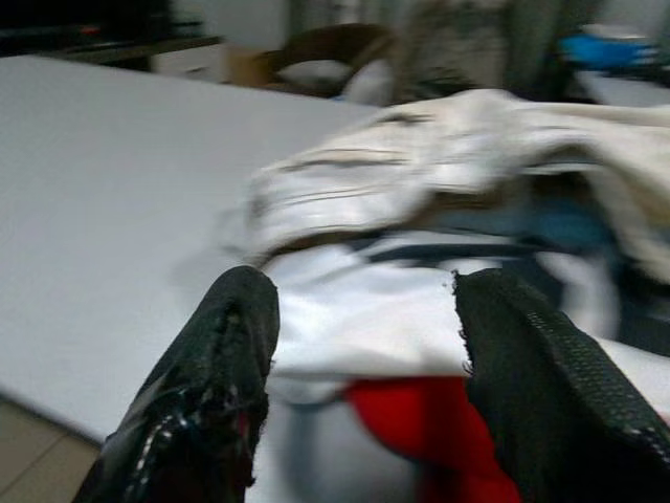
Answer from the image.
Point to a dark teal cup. dark teal cup not found
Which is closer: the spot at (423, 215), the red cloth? red cloth
